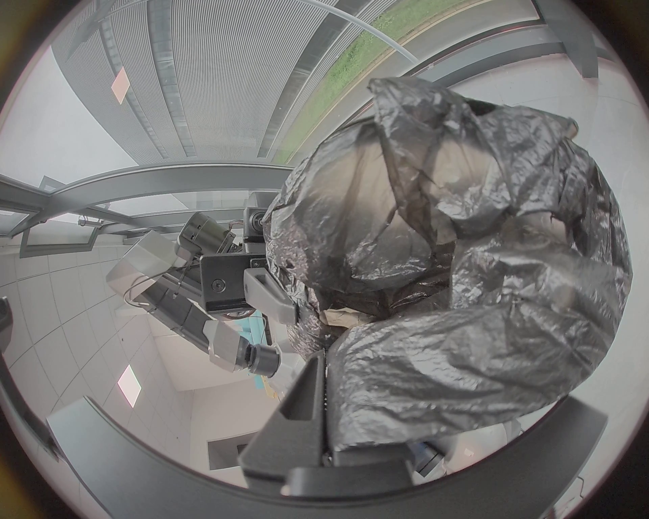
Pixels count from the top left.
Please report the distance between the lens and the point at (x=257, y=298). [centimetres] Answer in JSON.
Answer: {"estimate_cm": 11.3}
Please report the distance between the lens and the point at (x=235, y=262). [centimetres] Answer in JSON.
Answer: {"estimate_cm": 13.5}
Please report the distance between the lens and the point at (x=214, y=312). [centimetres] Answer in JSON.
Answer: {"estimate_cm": 12.8}
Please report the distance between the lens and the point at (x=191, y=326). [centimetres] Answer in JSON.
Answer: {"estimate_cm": 33.8}
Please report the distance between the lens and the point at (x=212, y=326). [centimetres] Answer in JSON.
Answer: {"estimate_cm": 36.8}
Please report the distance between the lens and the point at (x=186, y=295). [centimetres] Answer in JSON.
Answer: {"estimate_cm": 22.9}
